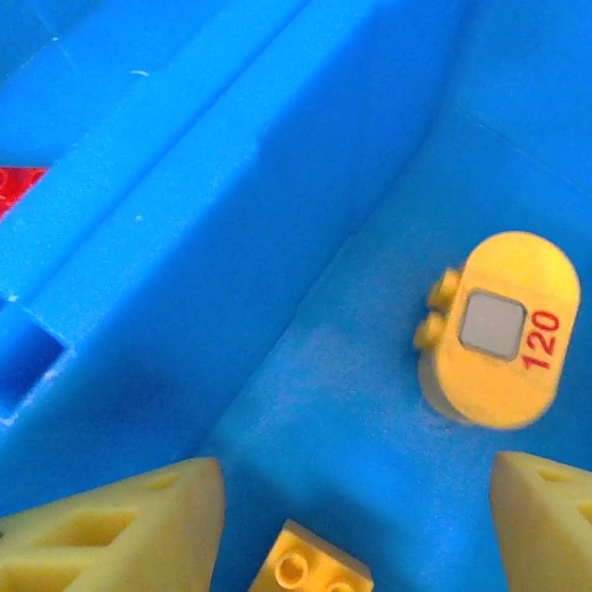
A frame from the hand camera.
With a gradient filter shading the upper part of the frame, which of the yellow brick @ 315,570 or the blurred yellow lego @ 500,333 receives heavier shading?
the blurred yellow lego
Should a person facing the camera turn right to look at the blurred yellow lego @ 500,333?
no
Suppose a pointer is wrongly resting on the yellow brick @ 315,570 instead of the blurred yellow lego @ 500,333. To fix it, should it slide right or left in the picture?
right
